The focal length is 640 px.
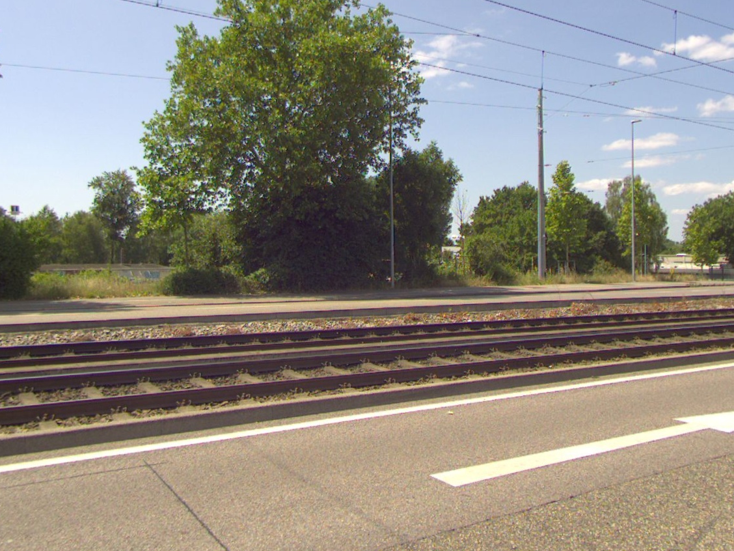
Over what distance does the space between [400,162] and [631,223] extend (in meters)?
29.6

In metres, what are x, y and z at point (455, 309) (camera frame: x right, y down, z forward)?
(2.23, 0.83, 16.68)

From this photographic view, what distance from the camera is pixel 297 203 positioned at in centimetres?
2898

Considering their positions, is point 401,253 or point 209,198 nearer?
point 209,198

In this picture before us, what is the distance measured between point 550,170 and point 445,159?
14778 mm

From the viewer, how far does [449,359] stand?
8.87 meters

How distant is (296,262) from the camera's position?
29609 mm

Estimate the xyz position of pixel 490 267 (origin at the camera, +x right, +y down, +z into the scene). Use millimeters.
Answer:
(7360, -500, 39233)

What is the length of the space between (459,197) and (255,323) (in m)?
26.4

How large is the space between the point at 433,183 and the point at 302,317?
20.9 meters

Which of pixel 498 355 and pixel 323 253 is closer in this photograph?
pixel 498 355

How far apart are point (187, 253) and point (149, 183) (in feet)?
25.8

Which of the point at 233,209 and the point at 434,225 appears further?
the point at 434,225

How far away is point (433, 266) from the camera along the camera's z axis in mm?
35354

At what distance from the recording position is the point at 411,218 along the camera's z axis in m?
34.6

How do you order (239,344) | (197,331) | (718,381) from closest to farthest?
(718,381)
(239,344)
(197,331)

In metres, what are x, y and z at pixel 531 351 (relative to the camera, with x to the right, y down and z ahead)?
(2.39, 1.06, 9.69)

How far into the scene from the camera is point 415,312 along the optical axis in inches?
622

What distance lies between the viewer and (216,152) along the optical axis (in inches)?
1086

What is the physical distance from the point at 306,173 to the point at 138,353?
74.5ft

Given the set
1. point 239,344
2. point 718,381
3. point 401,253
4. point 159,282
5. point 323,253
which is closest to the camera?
point 718,381

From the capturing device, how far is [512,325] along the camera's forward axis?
13966 millimetres

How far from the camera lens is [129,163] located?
2589cm
